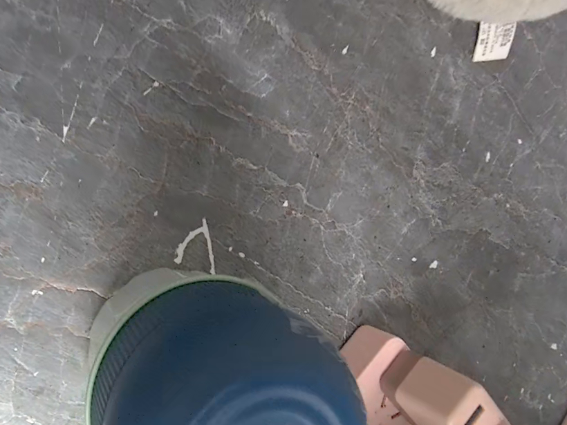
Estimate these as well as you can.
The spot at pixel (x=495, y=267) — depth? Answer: 34 cm
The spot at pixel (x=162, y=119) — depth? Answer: 21 cm
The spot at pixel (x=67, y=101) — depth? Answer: 19 cm
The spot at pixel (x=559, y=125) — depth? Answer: 35 cm
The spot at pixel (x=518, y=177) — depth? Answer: 34 cm
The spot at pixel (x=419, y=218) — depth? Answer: 30 cm
